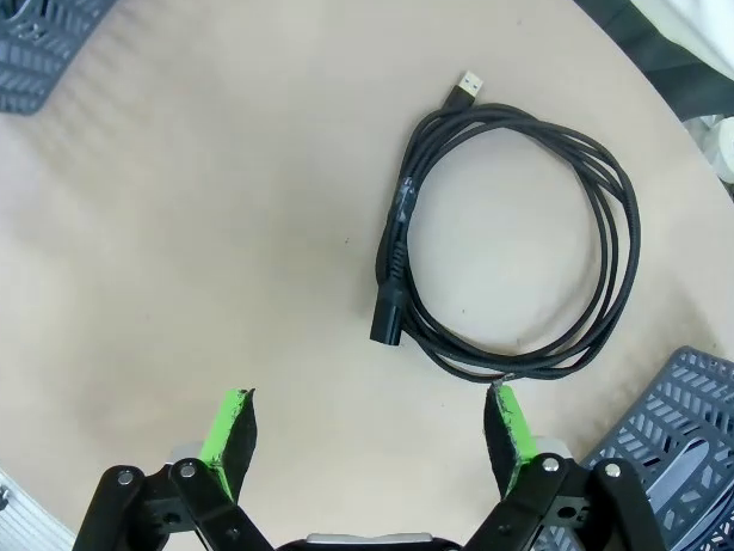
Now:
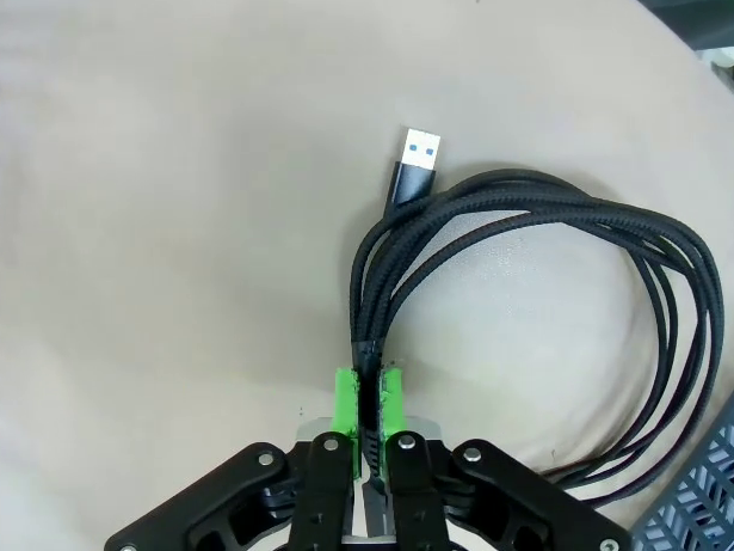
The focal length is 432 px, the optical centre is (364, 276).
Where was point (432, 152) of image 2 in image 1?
[476, 88]
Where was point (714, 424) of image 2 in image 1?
[653, 383]
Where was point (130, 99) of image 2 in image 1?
[305, 4]
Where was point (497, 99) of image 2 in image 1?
[519, 72]
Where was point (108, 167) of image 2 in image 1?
[274, 36]
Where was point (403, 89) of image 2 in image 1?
[468, 50]
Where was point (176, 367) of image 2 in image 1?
[267, 176]
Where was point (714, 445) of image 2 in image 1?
[652, 398]
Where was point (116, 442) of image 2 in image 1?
[181, 234]
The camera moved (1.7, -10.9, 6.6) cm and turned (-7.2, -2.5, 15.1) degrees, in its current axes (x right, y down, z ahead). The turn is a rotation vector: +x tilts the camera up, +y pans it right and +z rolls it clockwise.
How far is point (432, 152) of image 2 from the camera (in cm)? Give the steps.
Match in image 1: (476, 88)
Lens distortion: too large to triangulate
Depth by eye ≈ 14.4 cm
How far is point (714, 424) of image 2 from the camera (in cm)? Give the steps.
Match in image 1: (653, 383)
Lens distortion: too large to triangulate
Depth by eye ≈ 19.8 cm
